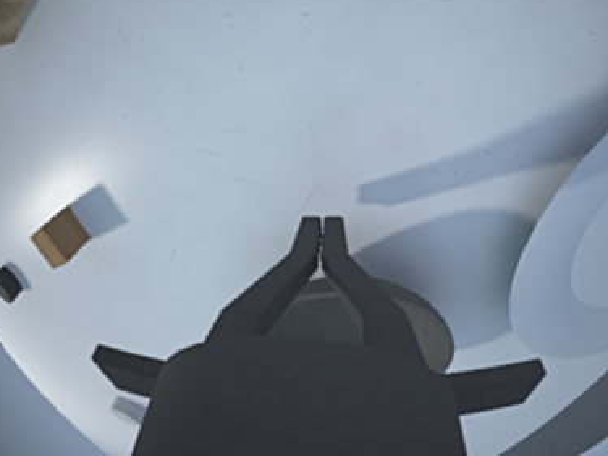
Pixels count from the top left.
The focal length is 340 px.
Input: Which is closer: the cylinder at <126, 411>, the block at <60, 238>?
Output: The block.
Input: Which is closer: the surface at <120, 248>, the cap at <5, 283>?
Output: The surface at <120, 248>.
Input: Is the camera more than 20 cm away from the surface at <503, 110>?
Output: No
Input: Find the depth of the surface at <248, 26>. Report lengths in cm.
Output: It's about 10.9 cm away.
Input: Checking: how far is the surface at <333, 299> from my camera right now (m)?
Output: 0.176 m.
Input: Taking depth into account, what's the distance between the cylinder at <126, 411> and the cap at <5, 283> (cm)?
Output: roughly 20.9 cm
